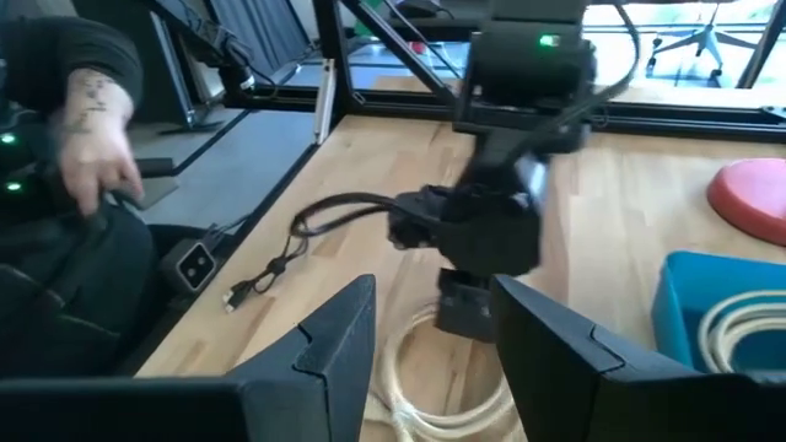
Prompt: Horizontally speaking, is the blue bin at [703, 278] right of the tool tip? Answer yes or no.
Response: yes

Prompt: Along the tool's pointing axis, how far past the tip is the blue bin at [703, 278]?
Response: 23.2 cm

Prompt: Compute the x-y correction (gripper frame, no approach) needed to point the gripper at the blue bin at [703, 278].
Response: 27.3 cm right and 12.4 cm down

